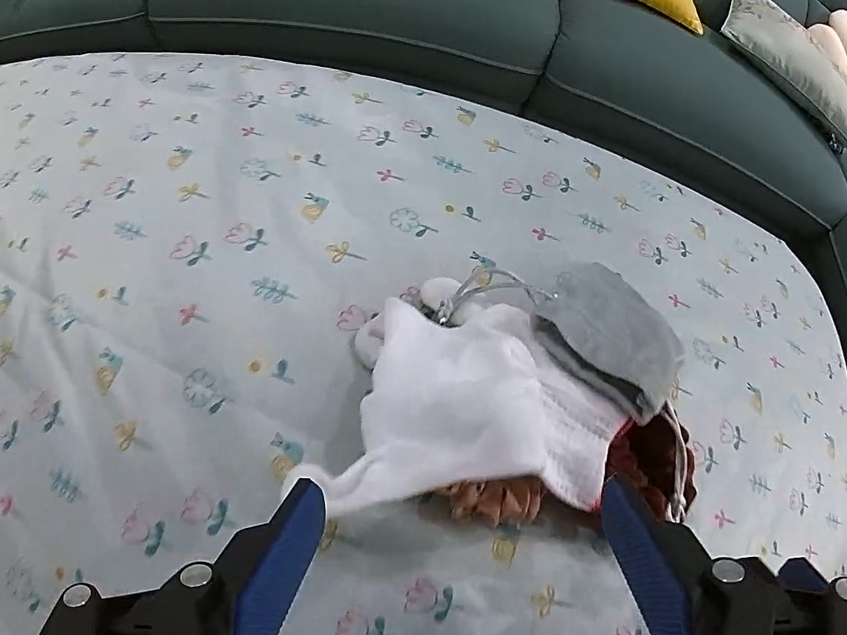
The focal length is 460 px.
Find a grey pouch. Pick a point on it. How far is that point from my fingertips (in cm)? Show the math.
Where the fingertips would meet: pixel (458, 476), depth ≈ 13.1 cm
Grey pouch: pixel (596, 326), depth ≈ 19.5 cm
Ahead = object depth - fingertip depth = 19.5 - 13.1 = 6.4 cm
Right of the fingertips ≈ 6.0 cm
Down from the fingertips ≈ -4.9 cm
Total distance = √(ahead² + right² + down²) = √(6.4² + 6.0² + (-4.9)²) = 10.0 cm
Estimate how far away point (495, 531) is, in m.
0.183
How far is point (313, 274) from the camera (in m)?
0.211
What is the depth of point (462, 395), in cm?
16.0
